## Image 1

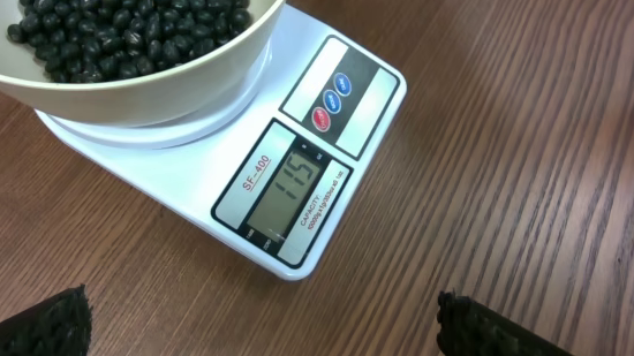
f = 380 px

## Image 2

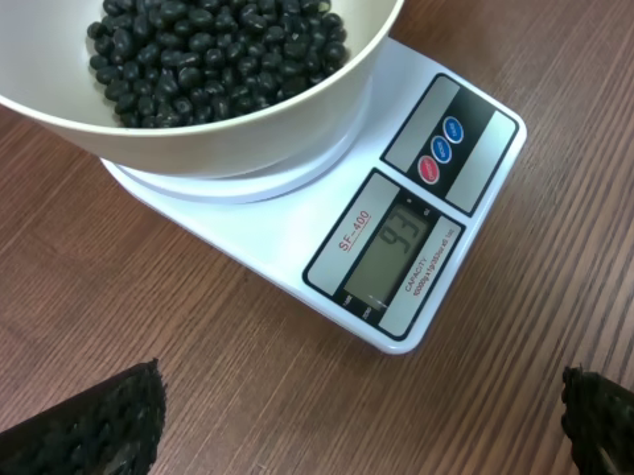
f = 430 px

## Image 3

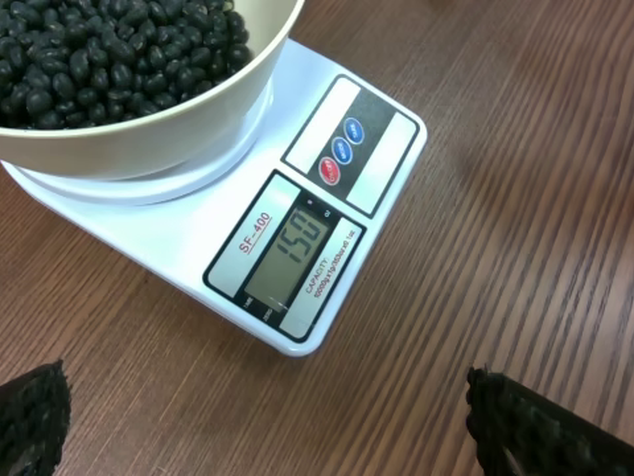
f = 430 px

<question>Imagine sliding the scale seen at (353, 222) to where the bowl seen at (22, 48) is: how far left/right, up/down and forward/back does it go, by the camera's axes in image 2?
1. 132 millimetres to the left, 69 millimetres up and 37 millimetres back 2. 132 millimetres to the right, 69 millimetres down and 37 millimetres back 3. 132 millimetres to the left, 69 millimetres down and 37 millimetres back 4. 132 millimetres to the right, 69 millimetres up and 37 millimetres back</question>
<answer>1</answer>
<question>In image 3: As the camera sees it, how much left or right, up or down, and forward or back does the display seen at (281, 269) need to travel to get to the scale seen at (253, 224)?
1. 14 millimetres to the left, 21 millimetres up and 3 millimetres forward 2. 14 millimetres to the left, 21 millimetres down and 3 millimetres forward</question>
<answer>1</answer>
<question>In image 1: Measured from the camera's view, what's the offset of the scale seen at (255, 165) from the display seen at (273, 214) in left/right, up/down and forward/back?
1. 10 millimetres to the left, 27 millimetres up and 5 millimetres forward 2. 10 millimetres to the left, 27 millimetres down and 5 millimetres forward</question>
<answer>1</answer>
